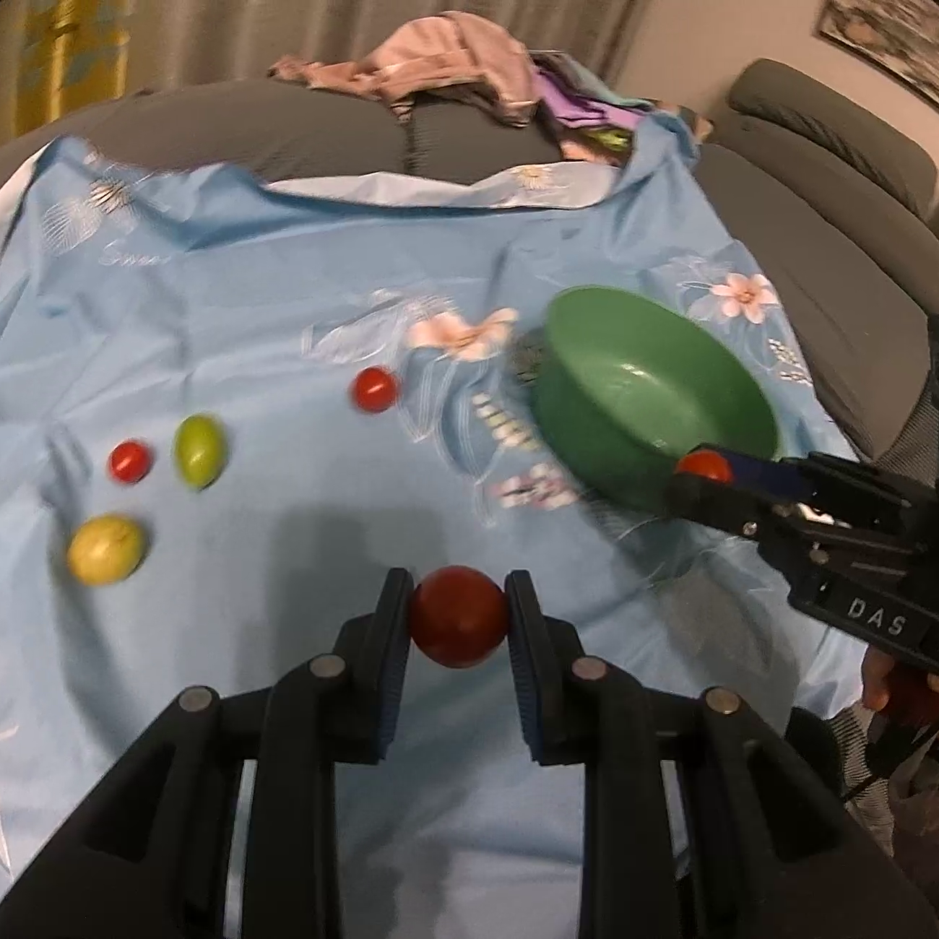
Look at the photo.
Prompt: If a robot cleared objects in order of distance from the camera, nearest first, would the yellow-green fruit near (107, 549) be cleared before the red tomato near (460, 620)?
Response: no

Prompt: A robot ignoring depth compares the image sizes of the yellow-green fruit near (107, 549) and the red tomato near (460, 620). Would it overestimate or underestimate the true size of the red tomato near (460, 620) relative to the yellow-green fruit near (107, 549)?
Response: overestimate

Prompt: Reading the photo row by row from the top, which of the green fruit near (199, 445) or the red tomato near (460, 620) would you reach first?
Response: the green fruit

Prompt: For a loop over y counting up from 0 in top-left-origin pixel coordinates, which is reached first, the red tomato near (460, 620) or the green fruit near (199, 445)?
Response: the green fruit

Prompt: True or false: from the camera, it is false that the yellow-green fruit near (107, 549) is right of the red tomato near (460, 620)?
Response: true

